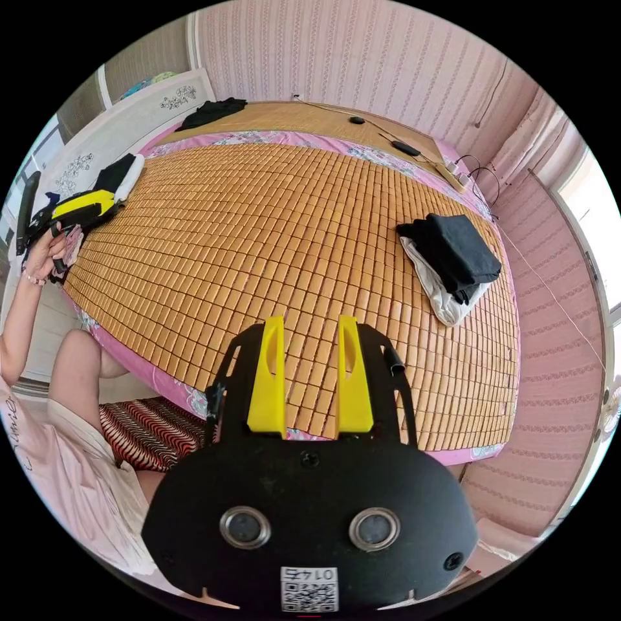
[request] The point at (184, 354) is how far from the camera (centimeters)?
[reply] 27.6 centimeters
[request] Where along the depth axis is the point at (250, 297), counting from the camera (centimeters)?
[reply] 31.3 centimeters
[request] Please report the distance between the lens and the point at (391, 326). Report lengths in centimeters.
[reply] 31.6 centimeters
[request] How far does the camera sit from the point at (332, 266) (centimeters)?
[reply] 34.2 centimeters
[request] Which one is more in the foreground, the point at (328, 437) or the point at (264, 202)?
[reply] The point at (328, 437)
